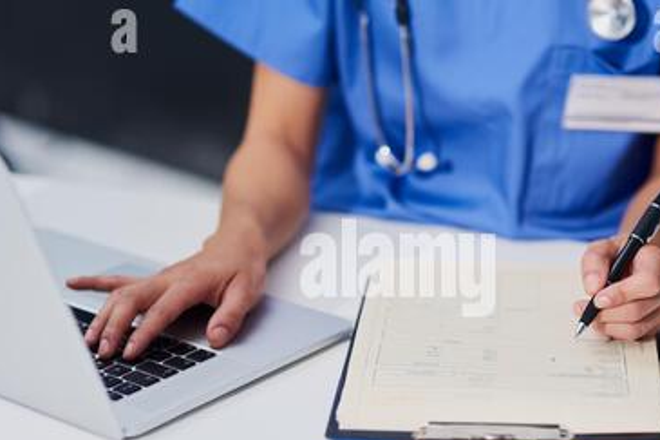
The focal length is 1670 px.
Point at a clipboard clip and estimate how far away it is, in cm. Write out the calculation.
Pixel: (492, 431)
Edge pixels: (414, 431), (572, 435)
Span in pixels = √((572 - 414)² + (435 - 431)²) = 158 px
Real span ≈ 10.2 cm
Depth = focal length × real span / span in pixels = 1670 × 10.2 / 158 = 107.8 cm
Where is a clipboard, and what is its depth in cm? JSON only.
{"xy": [510, 431], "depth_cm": 108.4}
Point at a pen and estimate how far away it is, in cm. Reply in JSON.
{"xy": [630, 250], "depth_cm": 118.2}
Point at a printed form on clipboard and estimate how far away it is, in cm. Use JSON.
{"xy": [501, 373], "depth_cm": 114.2}
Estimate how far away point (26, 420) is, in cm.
112.5
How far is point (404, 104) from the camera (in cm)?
150.6
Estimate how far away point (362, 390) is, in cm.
113.0
